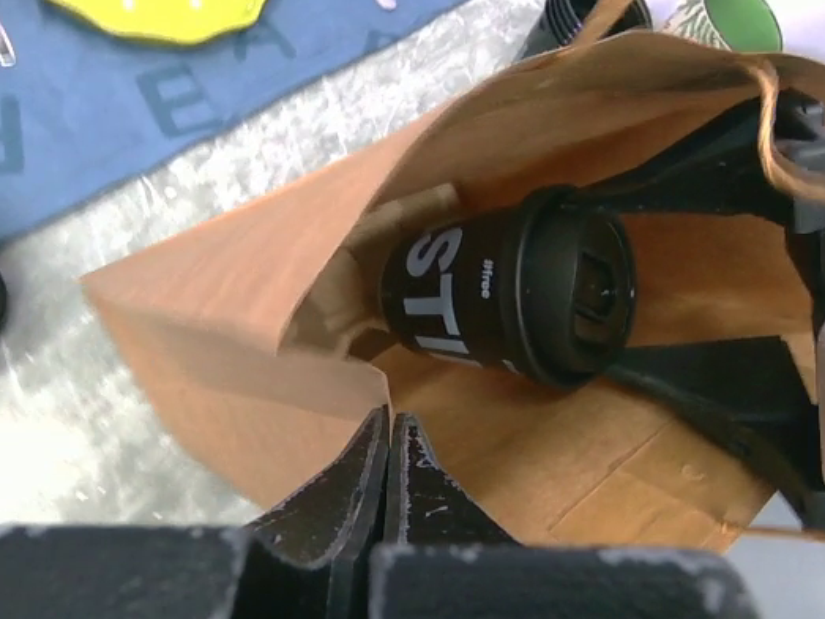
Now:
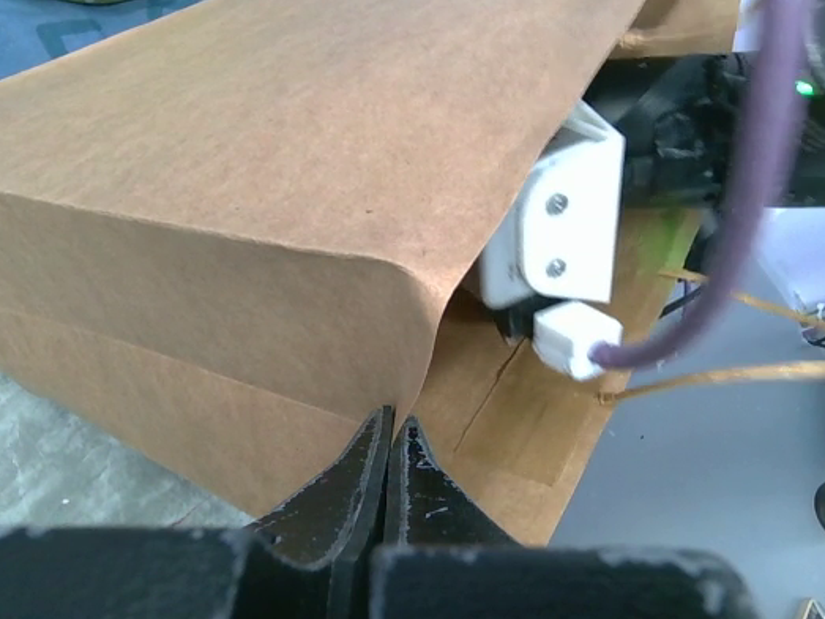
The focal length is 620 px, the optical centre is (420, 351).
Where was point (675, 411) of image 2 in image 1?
hidden
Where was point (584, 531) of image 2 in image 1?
hidden
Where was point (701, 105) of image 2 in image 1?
moved
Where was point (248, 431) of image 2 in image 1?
hidden
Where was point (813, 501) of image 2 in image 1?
out of view
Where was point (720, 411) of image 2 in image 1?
hidden
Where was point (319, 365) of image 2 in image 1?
hidden
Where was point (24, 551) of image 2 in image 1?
on the gripper
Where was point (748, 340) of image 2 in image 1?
out of view
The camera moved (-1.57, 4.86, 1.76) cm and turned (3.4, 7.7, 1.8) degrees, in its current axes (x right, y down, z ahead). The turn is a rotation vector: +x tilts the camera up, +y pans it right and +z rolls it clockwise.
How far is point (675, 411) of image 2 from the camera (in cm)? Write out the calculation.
In image 1: hidden, so can't triangulate
Depth ≈ 60.3 cm
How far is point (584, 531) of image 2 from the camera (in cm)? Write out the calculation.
In image 1: hidden, so can't triangulate
Depth ≈ 49.7 cm
